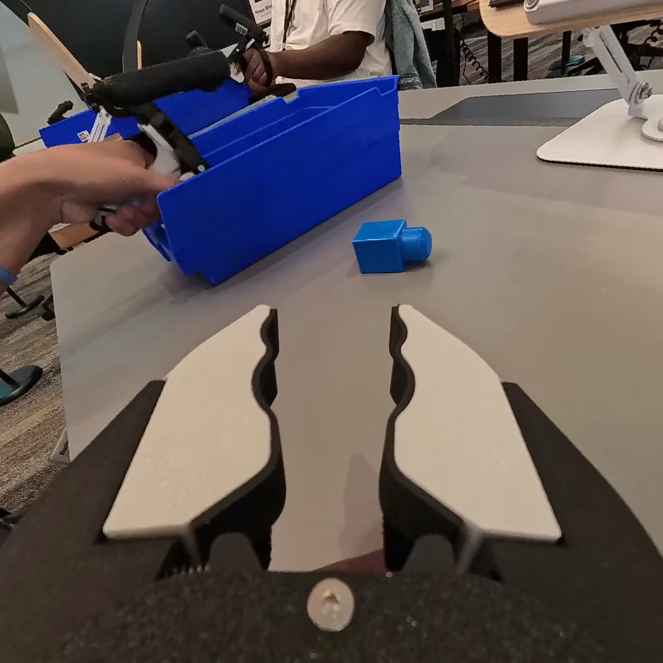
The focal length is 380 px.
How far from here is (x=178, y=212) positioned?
33.6 cm

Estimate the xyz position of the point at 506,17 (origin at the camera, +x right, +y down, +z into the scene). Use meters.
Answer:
(0.152, -0.273, 0.339)

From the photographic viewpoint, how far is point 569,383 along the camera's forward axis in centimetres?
19.5

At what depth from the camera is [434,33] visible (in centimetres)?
230.1

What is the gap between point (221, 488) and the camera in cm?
6.7

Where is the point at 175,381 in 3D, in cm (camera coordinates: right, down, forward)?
(-3.7, 1.2, 9.1)

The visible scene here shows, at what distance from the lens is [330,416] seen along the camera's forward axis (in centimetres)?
22.5

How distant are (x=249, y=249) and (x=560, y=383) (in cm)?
30.5

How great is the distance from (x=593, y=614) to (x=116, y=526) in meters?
0.071

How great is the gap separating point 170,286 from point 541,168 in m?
0.404

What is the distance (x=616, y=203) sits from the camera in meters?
0.300

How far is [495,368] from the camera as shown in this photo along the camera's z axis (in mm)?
215

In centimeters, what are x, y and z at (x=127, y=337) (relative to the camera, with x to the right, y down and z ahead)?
(-19.5, 0.6, 36.9)

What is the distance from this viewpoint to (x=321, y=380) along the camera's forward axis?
0.819ft

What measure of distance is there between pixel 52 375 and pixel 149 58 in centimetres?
282.5

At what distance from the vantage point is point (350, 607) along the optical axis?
0.049m

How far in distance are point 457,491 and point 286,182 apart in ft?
1.212
